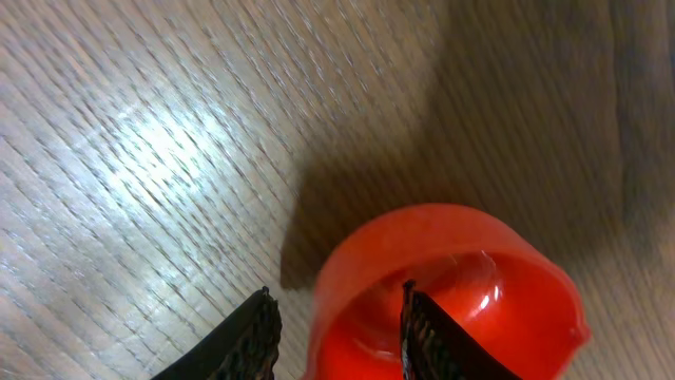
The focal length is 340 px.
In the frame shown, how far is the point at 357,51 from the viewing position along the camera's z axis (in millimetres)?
85

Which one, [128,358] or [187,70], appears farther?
[128,358]

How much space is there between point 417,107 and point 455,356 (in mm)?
60

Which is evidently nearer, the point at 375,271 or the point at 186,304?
the point at 375,271

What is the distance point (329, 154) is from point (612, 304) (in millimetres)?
111

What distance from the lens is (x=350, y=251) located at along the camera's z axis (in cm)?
8.7

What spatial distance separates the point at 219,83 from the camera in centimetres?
8.5

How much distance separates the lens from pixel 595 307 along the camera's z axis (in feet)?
0.383

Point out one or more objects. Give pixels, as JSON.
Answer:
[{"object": "red scoop", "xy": [454, 307]}]

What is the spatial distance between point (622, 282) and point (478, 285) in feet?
0.194

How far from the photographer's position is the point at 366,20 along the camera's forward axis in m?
0.083

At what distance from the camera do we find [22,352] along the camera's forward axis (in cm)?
10.5

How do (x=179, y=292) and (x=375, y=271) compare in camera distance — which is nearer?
(x=375, y=271)

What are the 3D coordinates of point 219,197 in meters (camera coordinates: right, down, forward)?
(-0.033, 0.002, 0.094)

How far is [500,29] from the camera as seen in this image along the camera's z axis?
0.086 metres

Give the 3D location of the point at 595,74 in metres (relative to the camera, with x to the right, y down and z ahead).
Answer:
(0.069, -0.031, 0.092)

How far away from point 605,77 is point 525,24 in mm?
28

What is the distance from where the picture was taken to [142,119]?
0.086 meters
